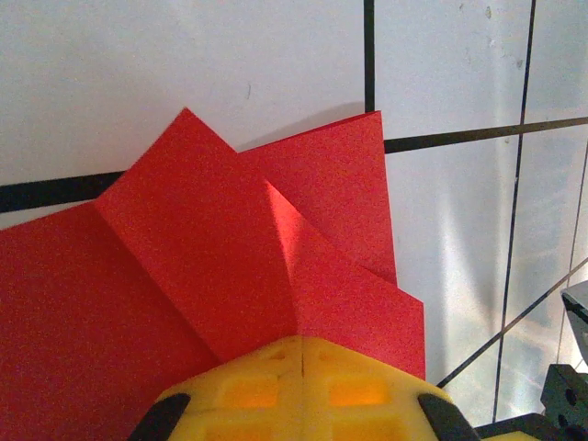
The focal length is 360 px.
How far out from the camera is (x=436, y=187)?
0.123 metres

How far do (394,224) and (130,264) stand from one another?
0.077 meters

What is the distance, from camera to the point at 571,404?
0.157 meters

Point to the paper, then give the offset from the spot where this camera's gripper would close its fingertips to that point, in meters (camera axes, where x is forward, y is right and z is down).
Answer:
(202, 248), offset (-0.022, -0.019, -0.029)

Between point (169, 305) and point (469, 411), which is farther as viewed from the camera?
point (469, 411)

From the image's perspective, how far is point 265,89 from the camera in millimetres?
77

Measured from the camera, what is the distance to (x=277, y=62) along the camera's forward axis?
77 mm

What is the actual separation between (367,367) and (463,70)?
0.102m

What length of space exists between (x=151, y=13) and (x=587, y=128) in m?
0.250

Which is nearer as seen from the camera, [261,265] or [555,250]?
[261,265]

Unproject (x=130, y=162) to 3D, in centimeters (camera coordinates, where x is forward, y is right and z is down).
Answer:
(6.3, -2.8, -1.0)

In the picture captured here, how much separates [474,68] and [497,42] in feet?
0.061

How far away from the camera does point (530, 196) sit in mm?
176

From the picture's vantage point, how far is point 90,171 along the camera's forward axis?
5.9cm

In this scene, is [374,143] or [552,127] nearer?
[374,143]

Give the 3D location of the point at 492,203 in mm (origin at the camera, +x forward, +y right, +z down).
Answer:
(152, 84, -8)

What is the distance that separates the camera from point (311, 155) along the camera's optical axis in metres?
0.085

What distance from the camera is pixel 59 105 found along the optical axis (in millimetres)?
55
